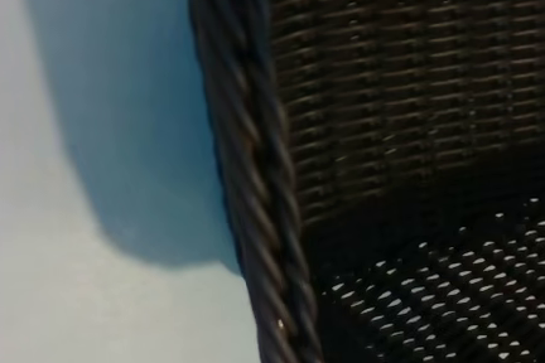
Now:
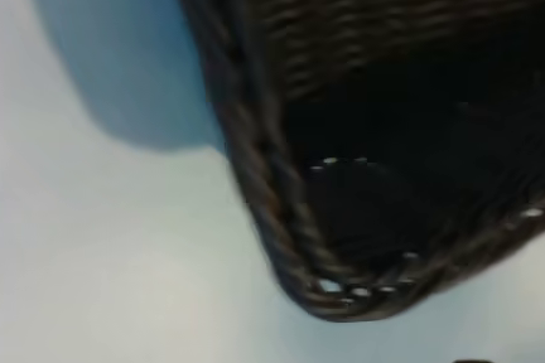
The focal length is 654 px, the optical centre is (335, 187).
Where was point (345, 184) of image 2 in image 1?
[355, 322]
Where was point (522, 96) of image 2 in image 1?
[533, 236]
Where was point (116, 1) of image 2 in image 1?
[148, 129]
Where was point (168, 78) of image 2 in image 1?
[189, 203]
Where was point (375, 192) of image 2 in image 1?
[386, 340]
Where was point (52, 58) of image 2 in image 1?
[76, 183]
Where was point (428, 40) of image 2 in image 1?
[446, 171]
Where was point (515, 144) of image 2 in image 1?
[527, 300]
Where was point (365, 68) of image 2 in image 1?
[383, 197]
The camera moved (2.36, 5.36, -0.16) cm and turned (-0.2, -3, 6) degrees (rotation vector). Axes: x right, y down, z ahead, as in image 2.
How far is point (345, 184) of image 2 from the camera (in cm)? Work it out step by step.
Match in image 1: (355, 322)
Lens distortion: small
With the camera's turn undone = (355, 322) rotated by (0.2, 3, -6) degrees = (403, 315)
Disparity in y = 315 - 184 = 131 px
Pixels from centre = 315 - 187 = 128 px
Depth = (focal length · move down - pixels from centre · move ahead) / disparity = (654 · 5.36 - 128 · (-0.16)) / 131 = (3505.44 - (-20.48)) / 131 = 3525.92 / 131 = 26.9 cm
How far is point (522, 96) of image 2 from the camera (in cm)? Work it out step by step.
Match in image 1: (533, 236)
Lens distortion: small
With the camera's turn undone = (533, 236) rotated by (0.2, 3, -6) degrees = (575, 211)
Disparity in y = 211 - 96 = 115 px
Pixels from centre = 211 - 187 = 24 px
Depth = (focal length · move down - pixels from centre · move ahead) / disparity = (654 · 5.36 - 24 · (-0.16)) / 115 = (3505.44 - (-3.84)) / 115 = 3509.28 / 115 = 30.5 cm
